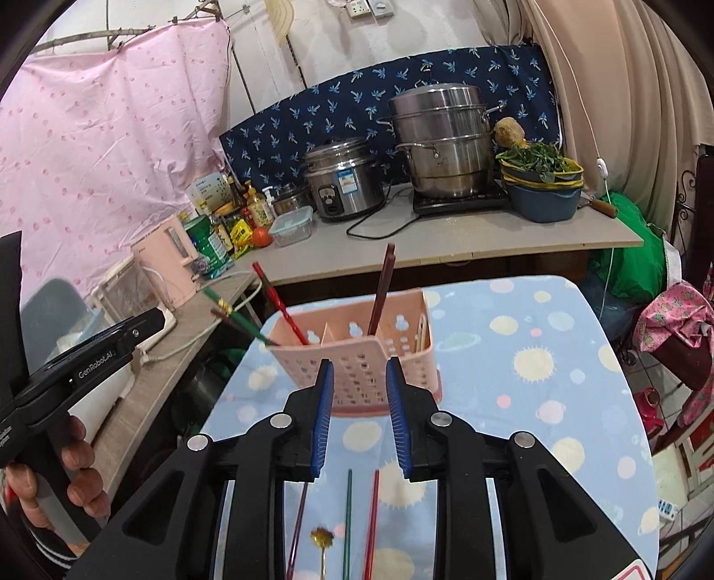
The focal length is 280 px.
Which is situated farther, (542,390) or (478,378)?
(478,378)

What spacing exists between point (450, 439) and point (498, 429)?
278 mm

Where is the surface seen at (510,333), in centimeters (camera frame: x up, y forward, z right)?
(-5.4, 38.9, 24.0)

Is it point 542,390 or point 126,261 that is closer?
point 542,390

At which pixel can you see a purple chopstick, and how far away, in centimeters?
[297, 527], 24.2 centimeters

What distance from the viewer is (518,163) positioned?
0.522m

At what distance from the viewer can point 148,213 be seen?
0.736 m

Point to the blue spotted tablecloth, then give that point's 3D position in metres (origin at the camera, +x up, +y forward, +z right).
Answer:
[536,402], at (-0.131, 0.283, 0.226)

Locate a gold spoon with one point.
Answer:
(322, 540)

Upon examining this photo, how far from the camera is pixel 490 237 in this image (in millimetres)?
584

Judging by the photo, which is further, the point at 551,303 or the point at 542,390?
the point at 551,303

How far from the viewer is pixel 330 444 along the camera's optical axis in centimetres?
33.5

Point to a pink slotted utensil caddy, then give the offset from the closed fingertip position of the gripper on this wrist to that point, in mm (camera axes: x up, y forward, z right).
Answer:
[357, 357], offset (-25, 162, -3)

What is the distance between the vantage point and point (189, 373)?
0.632m

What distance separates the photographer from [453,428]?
7.2 cm

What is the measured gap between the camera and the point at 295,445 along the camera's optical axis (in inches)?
2.80

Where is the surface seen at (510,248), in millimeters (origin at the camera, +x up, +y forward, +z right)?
(110, 528, 328)

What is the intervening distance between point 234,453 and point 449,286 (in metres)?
0.521

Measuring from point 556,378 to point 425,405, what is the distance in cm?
32.9

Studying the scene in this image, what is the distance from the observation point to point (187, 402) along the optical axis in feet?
2.028

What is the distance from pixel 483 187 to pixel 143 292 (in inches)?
42.72
